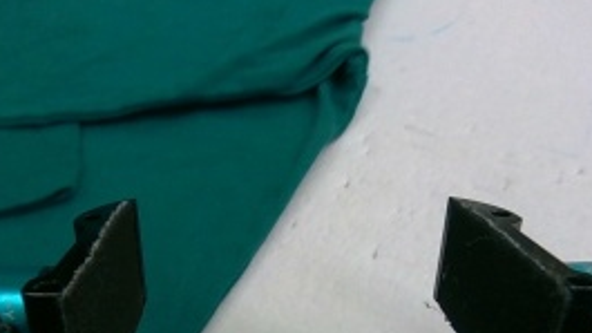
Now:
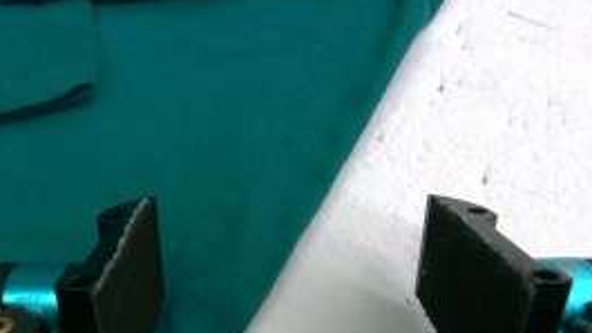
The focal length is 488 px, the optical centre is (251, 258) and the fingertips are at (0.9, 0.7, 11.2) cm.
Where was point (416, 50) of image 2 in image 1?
[328, 156]
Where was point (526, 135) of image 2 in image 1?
[410, 221]
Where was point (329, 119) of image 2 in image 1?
[253, 210]
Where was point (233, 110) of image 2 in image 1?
[179, 205]
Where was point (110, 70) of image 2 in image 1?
[88, 176]
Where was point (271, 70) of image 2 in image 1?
[211, 174]
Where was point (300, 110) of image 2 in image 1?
[230, 204]
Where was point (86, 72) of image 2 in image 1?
[68, 178]
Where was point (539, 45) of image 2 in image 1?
[427, 150]
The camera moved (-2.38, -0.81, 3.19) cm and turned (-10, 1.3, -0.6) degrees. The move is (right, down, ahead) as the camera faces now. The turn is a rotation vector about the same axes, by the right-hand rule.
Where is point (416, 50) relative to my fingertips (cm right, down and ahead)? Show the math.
Same point in image 1: (328, 156)
Lens distortion: small
With the camera's turn undone = (328, 156) rotated by (10, -1.3, 0.6) degrees = (322, 64)
Disparity in x = 322 - 416 = -94 px
Pixels from centre = 322 - 251 = 71 px
Depth = (focal length × move right - pixels from centre × move ahead) / disparity = (488 × (-2.38) - 71 × 3.19) / (-94) = (-1161.44 - 226.49) / (-94) = -1387.93 / (-94) = 14.8 cm
Right of the camera = (x - centre x) × depth / focal length = (416 - 251) × 14.8 / 488 = 5.0 cm
Down from the camera = (y - centre y) × depth / focal length = (50 - 258) × 14.8 / 488 = -6.3 cm
Offset = (right, down, depth) - fingertips = (5.0, -6.3, 14.8) - (0.9, 0.7, 11.2) = (4.1, -7.0, 3.6) cm
Between the fingers? no
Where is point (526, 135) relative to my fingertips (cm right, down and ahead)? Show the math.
Same point in image 1: (410, 221)
Lens distortion: small
With the camera's turn undone = (410, 221) rotated by (10, -1.3, 0.6) degrees = (403, 136)
Disparity in x = 403 - 526 = -123 px
Pixels from centre = 403 - 251 = 152 px
Depth = (focal length × move right - pixels from centre × move ahead) / disparity = (488 × (-2.38) - 152 × 3.19) / (-123) = (-1161.44 - 484.88) / (-123) = -1646.32 / (-123) = 13.4 cm
Right of the camera = (x - centre x) × depth / focal length = (526 - 251) × 13.4 / 488 = 7.6 cm
Down from the camera = (y - centre y) × depth / focal length = (135 - 258) × 13.4 / 488 = -3.4 cm
Offset = (right, down, depth) - fingertips = (7.6, -3.4, 13.4) - (0.9, 0.7, 11.2) = (6.7, -4.1, 2.2) cm
Between the fingers? no
